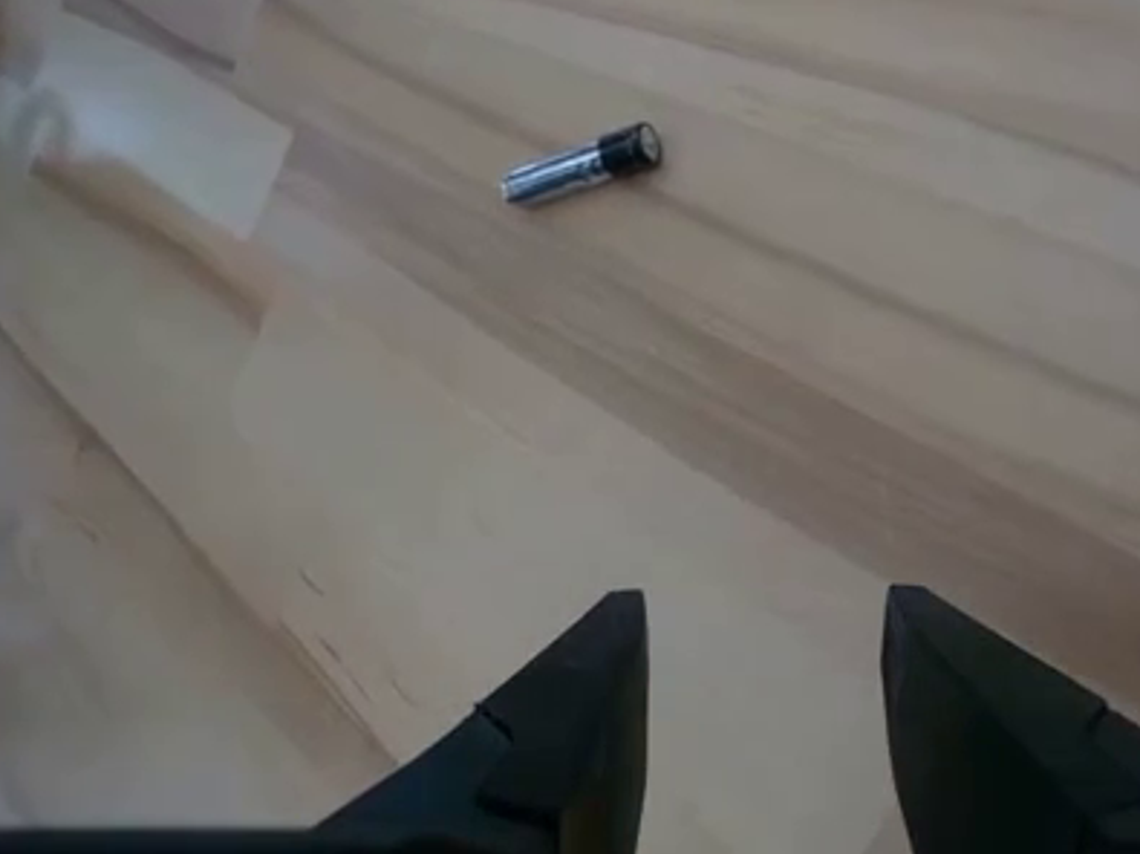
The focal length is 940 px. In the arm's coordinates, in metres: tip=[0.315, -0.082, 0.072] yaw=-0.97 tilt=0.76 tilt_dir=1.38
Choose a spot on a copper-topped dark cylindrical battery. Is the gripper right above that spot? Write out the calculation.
Copper-topped dark cylindrical battery: at (624, 154)
Where the gripper would land: (958, 613)
Gap right in the image ≈ -0.072 m
Gap up in the image ≈ 0.107 m
Image right, in the arm's axes = (cos(yaw), sin(yaw)) = (cos(-0.97), sin(-0.97)) = (0.565, -0.825)
Image up, in the arm's axes = (-sin(yaw), cos(yaw)) = (0.825, 0.565)
Move = gap right × image right + gap up × image up = -0.072 × (0.565, -0.825) + 0.107 × (0.825, 0.565) = (0.048, 0.120) m
Target = tip + move = (0.315, -0.082) + (0.048, 0.120) = (0.363, 0.038) m
Distance to move = √(0.048² + 0.120²) = 0.129 m
Lined up (within 0.02 m)? 0.129 ≥ 0.02, so no
